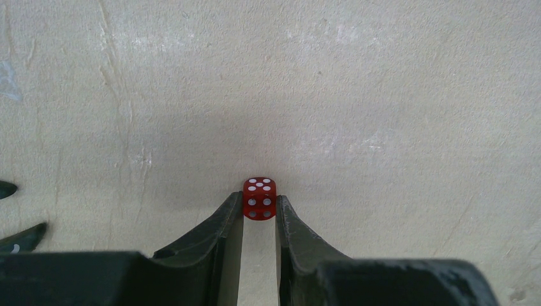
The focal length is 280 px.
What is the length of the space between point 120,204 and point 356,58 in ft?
0.493

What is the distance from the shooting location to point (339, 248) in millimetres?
180

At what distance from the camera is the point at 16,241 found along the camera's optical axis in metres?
0.149

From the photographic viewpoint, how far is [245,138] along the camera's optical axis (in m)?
0.146

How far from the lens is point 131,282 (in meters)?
0.032

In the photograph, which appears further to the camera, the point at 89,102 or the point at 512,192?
the point at 512,192

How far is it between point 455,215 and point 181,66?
7.32 inches

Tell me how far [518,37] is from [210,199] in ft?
0.595

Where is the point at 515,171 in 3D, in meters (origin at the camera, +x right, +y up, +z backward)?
(0.148, -0.011, -0.167)

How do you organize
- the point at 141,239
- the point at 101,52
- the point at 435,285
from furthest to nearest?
the point at 141,239, the point at 101,52, the point at 435,285

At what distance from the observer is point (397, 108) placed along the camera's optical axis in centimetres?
14.6

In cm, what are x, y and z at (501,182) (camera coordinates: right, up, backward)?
(14.2, -1.8, -16.9)

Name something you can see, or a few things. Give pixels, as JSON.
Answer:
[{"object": "small red die", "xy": [259, 198]}]

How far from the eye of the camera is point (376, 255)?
0.606ft

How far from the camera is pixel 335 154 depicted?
0.504 feet

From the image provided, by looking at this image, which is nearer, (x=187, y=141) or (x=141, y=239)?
(x=187, y=141)

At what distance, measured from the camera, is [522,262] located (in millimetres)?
197

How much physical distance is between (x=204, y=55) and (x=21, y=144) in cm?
10.5
